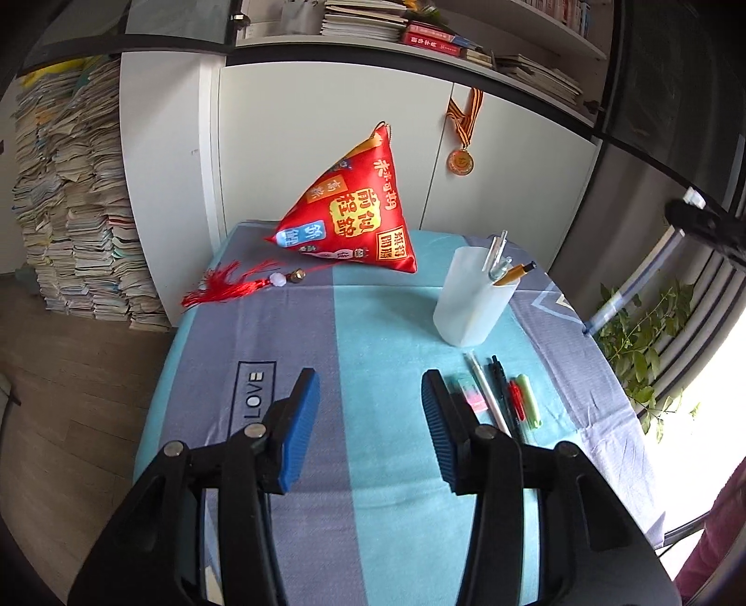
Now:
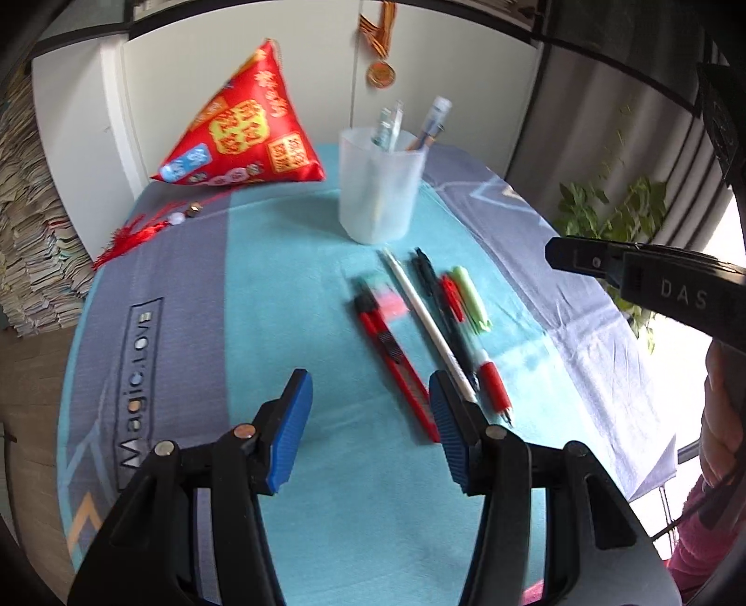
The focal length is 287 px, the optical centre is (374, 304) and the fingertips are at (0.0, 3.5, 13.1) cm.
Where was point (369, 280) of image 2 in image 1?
[460, 381]
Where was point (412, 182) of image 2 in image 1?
[502, 306]
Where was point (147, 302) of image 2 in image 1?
[257, 361]
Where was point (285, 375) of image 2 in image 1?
[394, 451]
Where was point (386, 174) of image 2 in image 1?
[484, 296]
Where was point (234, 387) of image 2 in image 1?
[352, 456]
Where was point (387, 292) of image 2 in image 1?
[474, 393]
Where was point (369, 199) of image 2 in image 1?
[464, 311]
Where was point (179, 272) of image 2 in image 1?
[290, 340]
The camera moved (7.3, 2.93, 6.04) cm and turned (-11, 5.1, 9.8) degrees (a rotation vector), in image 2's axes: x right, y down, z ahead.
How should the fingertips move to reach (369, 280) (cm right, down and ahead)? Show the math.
Same point in image 1: (460, 381)
Lens distortion: too large to triangulate
Estimated depth ≈ 22.5 cm
Right of the camera = (x − centre x) × depth ÷ focal length = (369 − 374) × 22.5 ÷ 287 = -0.4 cm
Down from the camera = (y − centre y) × depth ÷ focal length = (280 − 304) × 22.5 ÷ 287 = -1.9 cm
Offset = (right, down, depth) − fingertips = (-0.4, -1.9, 22.5) − (0.0, 3.5, 13.1) = (-0.4, -5.4, 9.4) cm
If I closed now, would that point be between the fingertips? no
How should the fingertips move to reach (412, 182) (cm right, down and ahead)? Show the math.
Same point in image 1: (502, 306)
Lens distortion: too large to triangulate
Estimated depth ≈ 23.1 cm
Right of the camera ≈ 3.3 cm
Down from the camera ≈ -10.5 cm
Offset = (right, down, depth) − fingertips = (3.3, -10.5, 23.1) − (0.0, 3.5, 13.1) = (3.3, -14.0, 10.0) cm
If I closed now, would that point be between the fingertips? no
